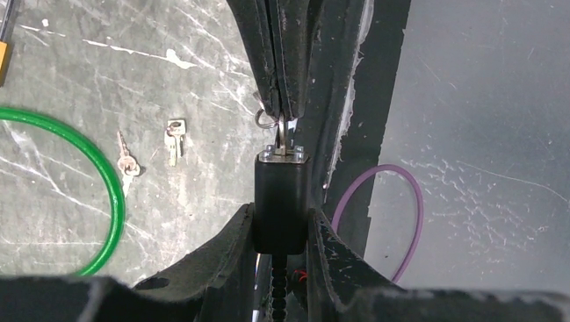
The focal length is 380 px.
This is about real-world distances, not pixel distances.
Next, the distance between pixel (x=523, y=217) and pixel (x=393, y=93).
25.4 cm
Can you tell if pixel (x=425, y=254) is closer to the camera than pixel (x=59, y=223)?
no
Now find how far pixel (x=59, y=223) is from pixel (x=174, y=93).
18.7 cm
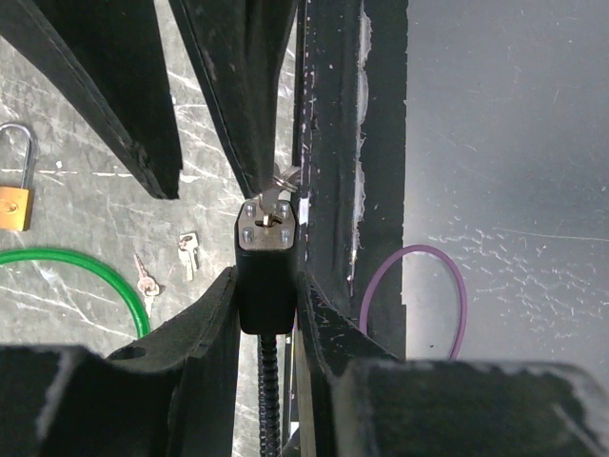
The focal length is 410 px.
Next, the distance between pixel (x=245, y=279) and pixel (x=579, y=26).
56.1 cm
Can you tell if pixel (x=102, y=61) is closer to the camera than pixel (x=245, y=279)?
yes
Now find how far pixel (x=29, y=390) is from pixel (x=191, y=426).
4.3 cm
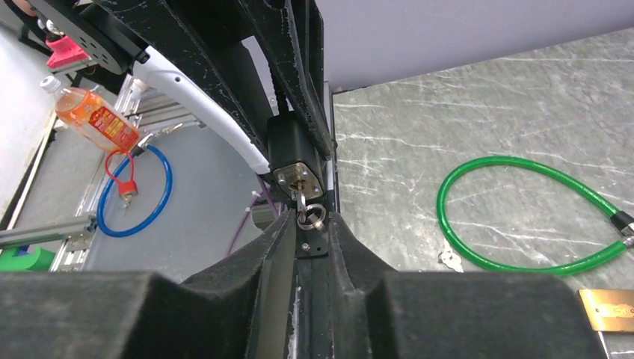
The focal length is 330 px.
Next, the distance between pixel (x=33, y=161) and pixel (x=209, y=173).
249.8 cm
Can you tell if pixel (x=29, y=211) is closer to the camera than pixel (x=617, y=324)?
no
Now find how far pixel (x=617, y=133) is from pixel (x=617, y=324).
28.7 cm
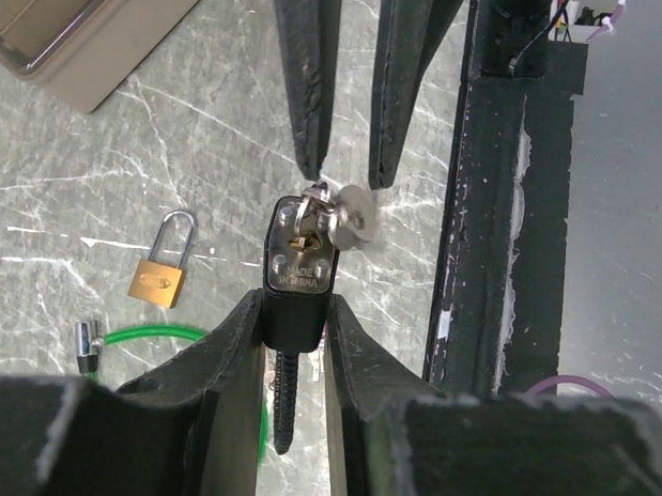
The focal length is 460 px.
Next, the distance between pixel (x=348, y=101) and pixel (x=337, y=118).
2.6 cm
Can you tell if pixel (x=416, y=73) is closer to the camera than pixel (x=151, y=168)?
yes
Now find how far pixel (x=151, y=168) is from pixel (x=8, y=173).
21.1 cm
